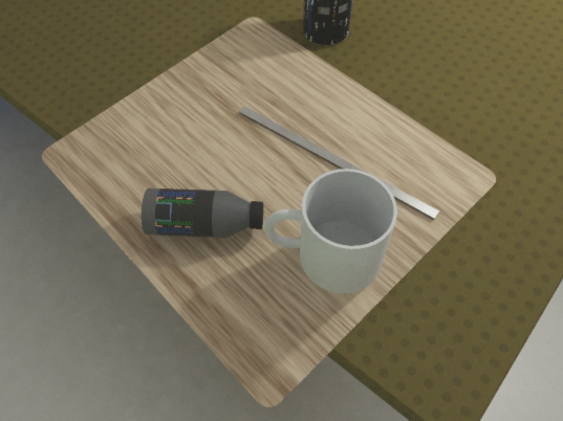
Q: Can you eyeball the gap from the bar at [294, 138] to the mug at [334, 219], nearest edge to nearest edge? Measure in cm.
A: 5.3
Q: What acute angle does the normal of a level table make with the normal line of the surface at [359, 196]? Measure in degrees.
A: 90
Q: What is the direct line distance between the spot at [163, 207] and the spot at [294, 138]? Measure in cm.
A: 19.4
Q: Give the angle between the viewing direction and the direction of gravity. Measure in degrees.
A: 31
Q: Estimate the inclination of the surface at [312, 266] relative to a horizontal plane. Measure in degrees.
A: 90
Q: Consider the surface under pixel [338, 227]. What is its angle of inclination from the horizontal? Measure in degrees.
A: 0
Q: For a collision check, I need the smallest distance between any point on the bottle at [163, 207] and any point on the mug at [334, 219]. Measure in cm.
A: 1.7
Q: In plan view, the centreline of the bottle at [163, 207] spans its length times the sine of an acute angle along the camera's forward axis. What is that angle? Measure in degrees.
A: 2
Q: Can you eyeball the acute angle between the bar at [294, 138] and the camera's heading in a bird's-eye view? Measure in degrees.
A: 54
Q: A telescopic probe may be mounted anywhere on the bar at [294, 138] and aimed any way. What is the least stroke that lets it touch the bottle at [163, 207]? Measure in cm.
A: 10.6
